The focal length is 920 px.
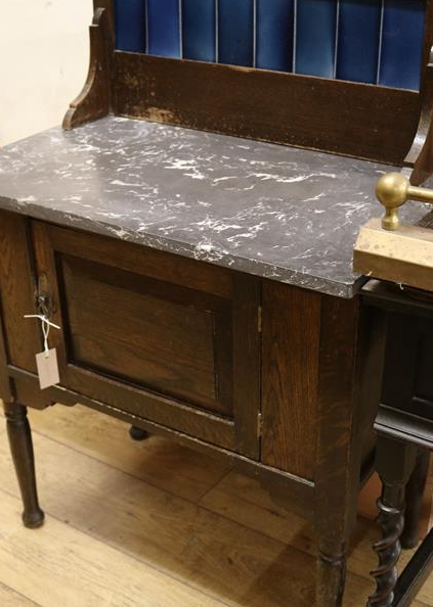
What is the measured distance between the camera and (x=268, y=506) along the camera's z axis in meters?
2.16

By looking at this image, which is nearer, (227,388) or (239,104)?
(227,388)

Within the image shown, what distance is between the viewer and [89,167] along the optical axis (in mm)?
1696

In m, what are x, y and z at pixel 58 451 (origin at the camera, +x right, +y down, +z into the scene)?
(-0.41, 0.38, 2.38)

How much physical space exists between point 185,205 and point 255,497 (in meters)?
0.93

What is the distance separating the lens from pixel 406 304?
3.96ft

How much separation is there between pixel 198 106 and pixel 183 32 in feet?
0.49

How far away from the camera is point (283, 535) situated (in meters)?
2.06

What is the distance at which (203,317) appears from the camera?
150 centimetres

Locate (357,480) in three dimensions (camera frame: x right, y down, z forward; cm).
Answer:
(24, 30, 153)

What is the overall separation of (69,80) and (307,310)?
114 centimetres

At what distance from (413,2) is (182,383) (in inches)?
29.9

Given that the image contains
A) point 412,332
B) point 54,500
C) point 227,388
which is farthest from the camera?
point 54,500

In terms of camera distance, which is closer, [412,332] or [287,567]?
[412,332]

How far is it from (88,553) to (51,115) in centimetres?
107

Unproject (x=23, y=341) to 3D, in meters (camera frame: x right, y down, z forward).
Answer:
(-0.38, 0.08, 1.80)

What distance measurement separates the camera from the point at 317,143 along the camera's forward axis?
174 centimetres

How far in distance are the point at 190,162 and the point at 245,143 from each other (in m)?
0.15

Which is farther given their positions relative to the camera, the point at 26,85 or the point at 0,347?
the point at 26,85

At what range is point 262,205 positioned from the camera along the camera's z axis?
1514 millimetres

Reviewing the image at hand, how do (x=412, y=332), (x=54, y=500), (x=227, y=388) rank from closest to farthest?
1. (x=412, y=332)
2. (x=227, y=388)
3. (x=54, y=500)

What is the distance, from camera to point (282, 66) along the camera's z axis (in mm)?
1752

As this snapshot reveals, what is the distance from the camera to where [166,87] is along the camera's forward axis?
74.9 inches
